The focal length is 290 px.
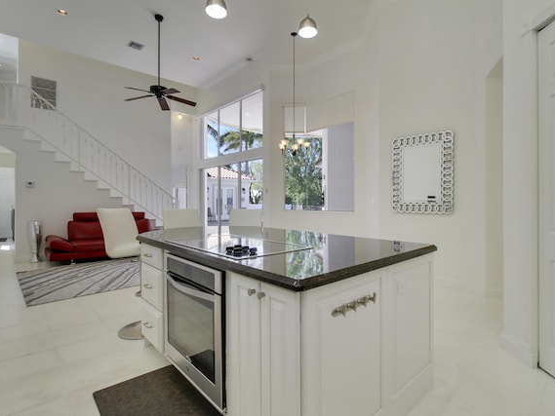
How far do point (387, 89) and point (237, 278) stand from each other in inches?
167

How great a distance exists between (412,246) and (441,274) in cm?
282

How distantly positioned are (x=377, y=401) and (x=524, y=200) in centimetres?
186

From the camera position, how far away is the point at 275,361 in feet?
3.72

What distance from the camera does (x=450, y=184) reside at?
379 centimetres

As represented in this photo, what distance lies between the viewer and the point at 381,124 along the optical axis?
454 cm

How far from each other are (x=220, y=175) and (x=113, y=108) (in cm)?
327

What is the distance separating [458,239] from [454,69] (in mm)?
2226

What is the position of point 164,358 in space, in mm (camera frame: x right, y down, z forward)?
(-873, 1164, 2274)

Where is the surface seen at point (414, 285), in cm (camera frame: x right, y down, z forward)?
(79, 45, 164)

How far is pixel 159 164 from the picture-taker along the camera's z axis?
861 centimetres

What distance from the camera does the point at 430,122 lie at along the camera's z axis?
3.94 metres

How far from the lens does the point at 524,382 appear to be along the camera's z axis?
1866 millimetres

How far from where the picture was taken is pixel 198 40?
18.5 feet

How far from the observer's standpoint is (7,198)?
9.83 meters

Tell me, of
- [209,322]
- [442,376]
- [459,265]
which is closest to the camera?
[209,322]

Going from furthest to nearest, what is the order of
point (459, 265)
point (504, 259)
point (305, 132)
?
point (305, 132), point (459, 265), point (504, 259)

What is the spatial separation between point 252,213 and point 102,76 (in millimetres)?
6745

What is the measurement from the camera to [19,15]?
4.89 m

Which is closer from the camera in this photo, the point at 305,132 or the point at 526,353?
the point at 526,353

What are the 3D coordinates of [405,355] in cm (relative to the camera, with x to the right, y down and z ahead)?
(70, 81, 157)

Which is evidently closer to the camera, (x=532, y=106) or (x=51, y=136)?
(x=532, y=106)

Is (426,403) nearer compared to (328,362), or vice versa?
(328,362)
